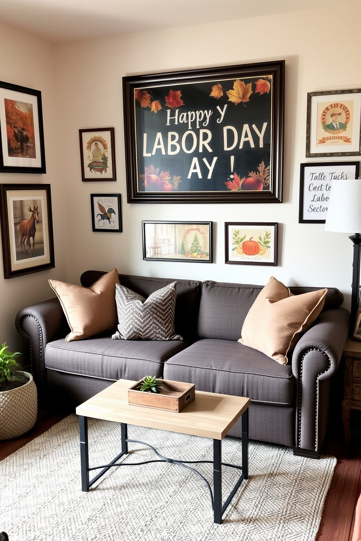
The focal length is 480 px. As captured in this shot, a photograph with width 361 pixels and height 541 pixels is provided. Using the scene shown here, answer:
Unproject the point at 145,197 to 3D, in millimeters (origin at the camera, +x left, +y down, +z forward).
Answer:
(280, -572, 3789)

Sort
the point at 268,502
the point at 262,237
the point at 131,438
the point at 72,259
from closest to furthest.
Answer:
the point at 268,502
the point at 131,438
the point at 262,237
the point at 72,259

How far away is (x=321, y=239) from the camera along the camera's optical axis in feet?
10.9

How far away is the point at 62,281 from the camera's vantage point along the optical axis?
3.65 m

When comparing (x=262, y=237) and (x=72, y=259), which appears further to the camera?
(x=72, y=259)

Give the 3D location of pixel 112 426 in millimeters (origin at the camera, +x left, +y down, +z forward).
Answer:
(434, 991, 3057)

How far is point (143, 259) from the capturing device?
391cm

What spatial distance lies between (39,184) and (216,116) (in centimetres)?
147

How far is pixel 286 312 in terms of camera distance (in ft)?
9.28

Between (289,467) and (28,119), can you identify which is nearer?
(289,467)

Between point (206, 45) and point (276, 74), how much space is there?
1.90 ft

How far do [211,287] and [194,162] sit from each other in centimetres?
94

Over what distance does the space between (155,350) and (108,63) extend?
7.49ft

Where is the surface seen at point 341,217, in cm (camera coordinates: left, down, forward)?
(-96, -32, 285)

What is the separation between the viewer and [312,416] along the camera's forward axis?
2607 mm

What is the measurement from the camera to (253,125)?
3.39 m

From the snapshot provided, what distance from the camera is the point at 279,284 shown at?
3156 mm

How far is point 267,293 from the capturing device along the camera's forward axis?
3082 millimetres

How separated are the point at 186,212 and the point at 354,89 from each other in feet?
4.70

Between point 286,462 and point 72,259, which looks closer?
point 286,462

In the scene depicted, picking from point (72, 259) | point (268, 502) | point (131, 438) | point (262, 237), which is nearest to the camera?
point (268, 502)

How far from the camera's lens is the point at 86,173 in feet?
13.1

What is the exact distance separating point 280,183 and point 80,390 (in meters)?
1.96
